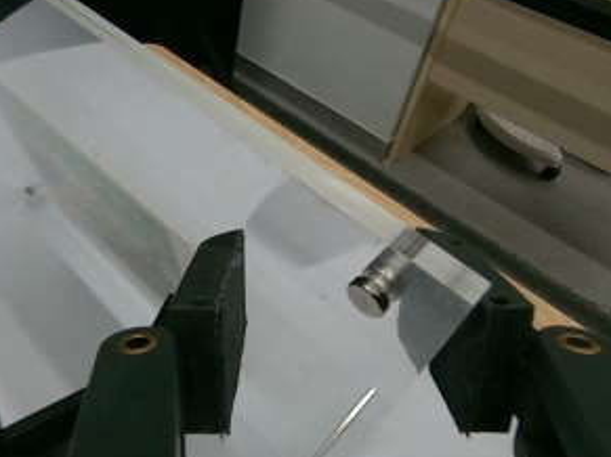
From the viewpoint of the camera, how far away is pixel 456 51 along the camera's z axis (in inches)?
52.33

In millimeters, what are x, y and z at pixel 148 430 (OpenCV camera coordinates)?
(-18, 24, 52)

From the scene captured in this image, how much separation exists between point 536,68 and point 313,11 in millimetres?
717

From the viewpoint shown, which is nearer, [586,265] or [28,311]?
[28,311]

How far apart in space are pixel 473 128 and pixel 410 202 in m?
0.64

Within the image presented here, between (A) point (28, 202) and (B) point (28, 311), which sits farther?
(A) point (28, 202)

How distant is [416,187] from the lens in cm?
155.1

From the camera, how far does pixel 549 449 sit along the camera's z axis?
67mm

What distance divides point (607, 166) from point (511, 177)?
50.1cm

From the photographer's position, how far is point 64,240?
0.35m

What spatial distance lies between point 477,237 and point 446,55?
552 millimetres

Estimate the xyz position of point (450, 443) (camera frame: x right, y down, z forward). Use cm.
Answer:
(9.4, 14.0, 29.5)

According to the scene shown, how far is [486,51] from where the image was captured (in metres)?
1.27

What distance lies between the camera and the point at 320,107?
1680mm

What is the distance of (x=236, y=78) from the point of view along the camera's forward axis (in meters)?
1.79

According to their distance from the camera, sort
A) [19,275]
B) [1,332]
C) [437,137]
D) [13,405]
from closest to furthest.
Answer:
[13,405]
[1,332]
[19,275]
[437,137]

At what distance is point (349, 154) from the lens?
1.61 metres

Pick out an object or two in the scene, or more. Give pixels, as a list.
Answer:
- metal standoff [383, 277]
